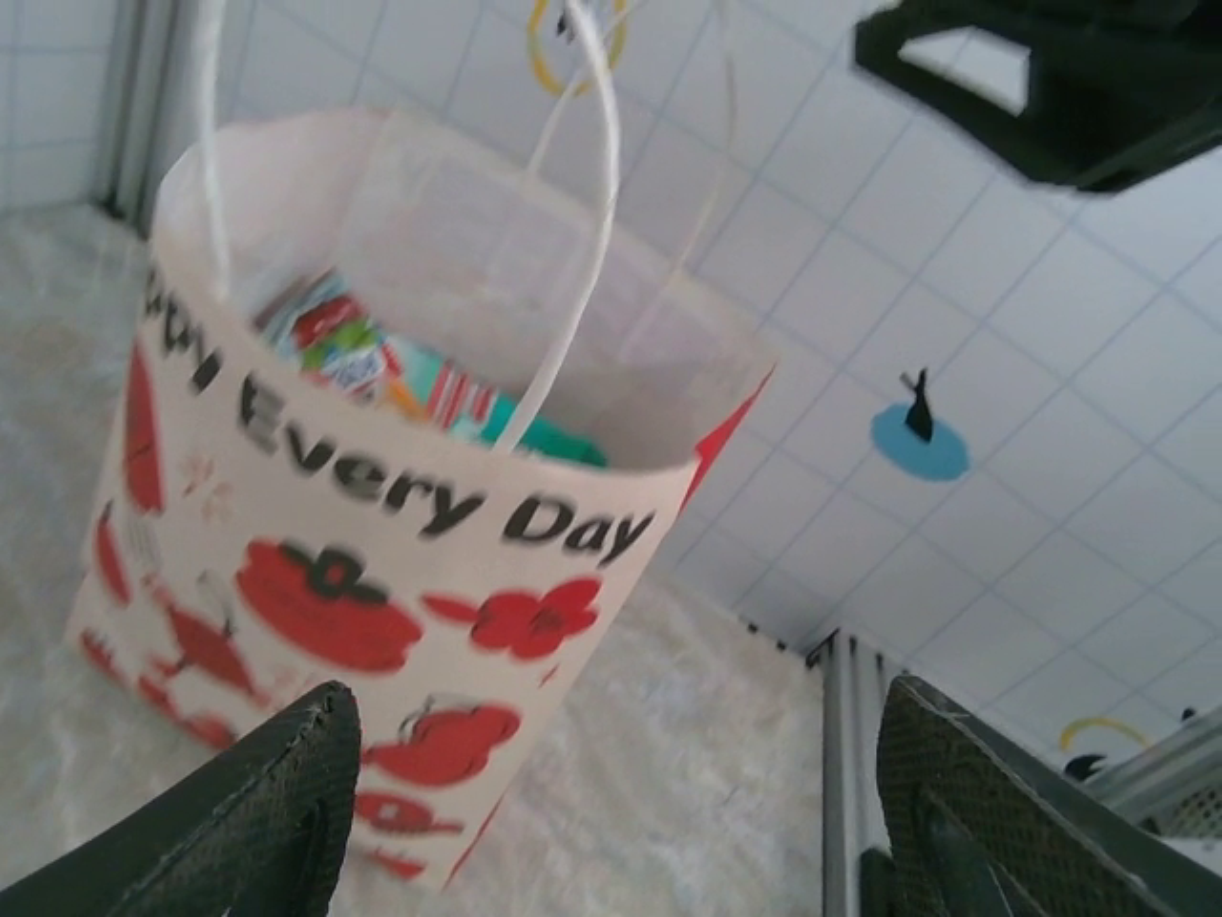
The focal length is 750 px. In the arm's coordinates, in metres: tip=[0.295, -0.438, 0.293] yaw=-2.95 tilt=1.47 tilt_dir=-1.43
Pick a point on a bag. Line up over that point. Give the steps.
Bag: at (291, 539)
Spot straight below the gripper: below the image
Error right in the image ≈ -0.053 m
Error up in the image ≈ 0.094 m
Image right, in the arm's axes = (cos(yaw), sin(yaw)) = (cos(-2.95), sin(-2.95)) = (-0.982, -0.190)
Image up, in the arm's axes = (-sin(yaw), cos(yaw)) = (0.190, -0.982)
Move = error right × image right + error up × image up = -0.053 × (-0.982, -0.190) + 0.094 × (0.190, -0.982) = (0.070, -0.082) m
Target = tip + move = (0.295, -0.438) + (0.070, -0.082) = (0.365, -0.520) m
Length of the move = √(0.070² + (-0.082)²) = 0.108 m
Lined up before moving (within 0.02 m)? 0.108 ≥ 0.02, so no
